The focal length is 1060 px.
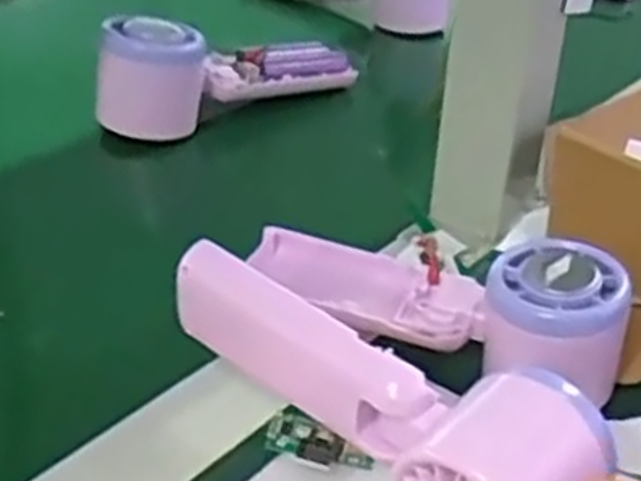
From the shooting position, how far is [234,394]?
412 millimetres

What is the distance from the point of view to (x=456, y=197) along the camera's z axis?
52.6cm

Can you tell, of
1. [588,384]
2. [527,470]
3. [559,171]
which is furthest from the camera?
[559,171]

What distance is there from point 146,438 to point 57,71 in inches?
18.53

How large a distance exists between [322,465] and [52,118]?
0.531 metres

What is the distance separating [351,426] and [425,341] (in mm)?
75

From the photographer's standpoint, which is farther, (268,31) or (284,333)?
(268,31)

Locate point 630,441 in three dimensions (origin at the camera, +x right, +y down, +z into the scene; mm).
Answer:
(122, 79, 406)

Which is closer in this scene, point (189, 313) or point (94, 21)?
point (189, 313)

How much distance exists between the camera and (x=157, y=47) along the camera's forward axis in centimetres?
59.2

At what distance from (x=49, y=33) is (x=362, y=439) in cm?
52.4

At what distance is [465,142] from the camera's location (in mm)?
510

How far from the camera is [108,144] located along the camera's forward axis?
0.621 m

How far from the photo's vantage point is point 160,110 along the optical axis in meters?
0.597

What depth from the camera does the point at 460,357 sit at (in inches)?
17.11

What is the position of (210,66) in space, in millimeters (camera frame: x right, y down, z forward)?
(-62, -100, 632)

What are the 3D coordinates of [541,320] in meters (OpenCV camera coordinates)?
(0.083, 0.030, 0.391)

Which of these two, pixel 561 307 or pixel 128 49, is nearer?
pixel 561 307

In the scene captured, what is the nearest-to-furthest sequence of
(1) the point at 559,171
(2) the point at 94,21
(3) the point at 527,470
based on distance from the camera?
(3) the point at 527,470 < (1) the point at 559,171 < (2) the point at 94,21

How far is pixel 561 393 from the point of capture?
33.1 cm

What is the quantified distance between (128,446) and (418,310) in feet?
0.416

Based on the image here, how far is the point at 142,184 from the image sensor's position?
0.630 m

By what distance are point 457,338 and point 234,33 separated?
18.40 inches
